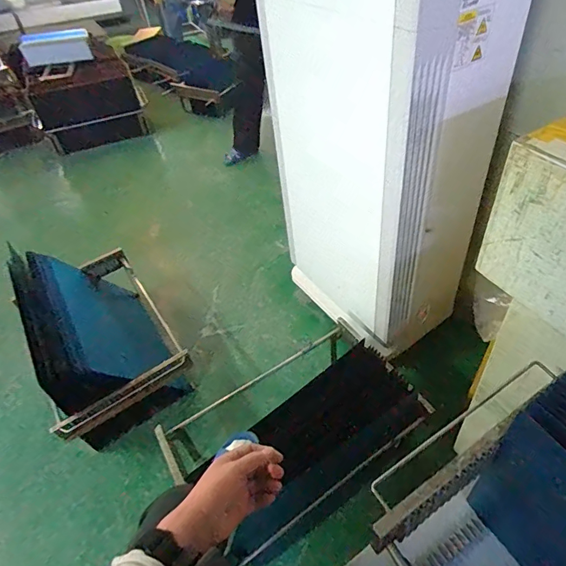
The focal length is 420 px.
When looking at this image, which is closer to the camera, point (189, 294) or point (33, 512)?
point (33, 512)

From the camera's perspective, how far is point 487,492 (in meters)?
0.748

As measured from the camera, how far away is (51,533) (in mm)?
1333

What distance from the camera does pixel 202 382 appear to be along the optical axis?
1637 millimetres

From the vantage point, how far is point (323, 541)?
1.268 m

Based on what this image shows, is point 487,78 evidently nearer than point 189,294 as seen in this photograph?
Yes

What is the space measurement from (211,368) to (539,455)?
3.892 feet

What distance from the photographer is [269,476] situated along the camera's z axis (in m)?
0.600

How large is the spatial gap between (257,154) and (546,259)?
2312 millimetres

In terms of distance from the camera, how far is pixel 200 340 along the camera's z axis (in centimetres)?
175.5

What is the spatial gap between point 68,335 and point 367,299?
1001 mm

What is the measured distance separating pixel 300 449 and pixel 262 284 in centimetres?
96.3

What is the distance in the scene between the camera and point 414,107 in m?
0.831

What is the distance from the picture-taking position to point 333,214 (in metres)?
1.521

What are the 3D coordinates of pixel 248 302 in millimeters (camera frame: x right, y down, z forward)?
(-147, 82, 1904)

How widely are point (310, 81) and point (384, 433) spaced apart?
103.6 cm

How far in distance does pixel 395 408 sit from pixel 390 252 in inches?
17.09

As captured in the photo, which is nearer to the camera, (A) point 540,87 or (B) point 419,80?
(B) point 419,80

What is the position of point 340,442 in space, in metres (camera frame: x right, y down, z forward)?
(0.158, 0.424, 1.148)

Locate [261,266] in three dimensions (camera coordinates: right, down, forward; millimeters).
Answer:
(-100, -86, 2055)

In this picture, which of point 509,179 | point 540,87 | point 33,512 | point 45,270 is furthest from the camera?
point 45,270

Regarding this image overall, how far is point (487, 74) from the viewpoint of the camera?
880 mm

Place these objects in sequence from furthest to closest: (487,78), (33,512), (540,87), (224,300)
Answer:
(224,300), (33,512), (540,87), (487,78)
